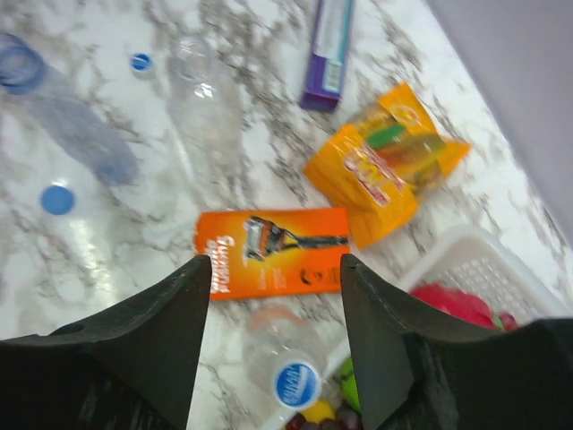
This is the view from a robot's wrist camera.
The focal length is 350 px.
(1) quick one: does the white basket seen at (466, 260) move right or left to get to the blue cap seen at (58, 201)?
Solution: left
(2) In the picture, would the orange pouch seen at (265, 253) be moved right or left to get to the white basket seen at (466, 260)?
Solution: right
(3) For the white basket seen at (466, 260), the stationary target, which direction must the bottle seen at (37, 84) be moved horizontally in the image?
Solution: right
(4) Seen from the camera, does the orange pouch appear closer or farther than the bottle?
Solution: farther
(5) With the camera as the reference point, is the bottle closer or farther than the white basket seen at (466, 260)?
Solution: closer
(6) Relative to the camera, is the blue cap seen at (58, 201) closer or farther than the bottle?
Solution: farther
(7) Toward the bottle, does the blue cap seen at (58, 201) need to move up or down in the image?
Solution: up
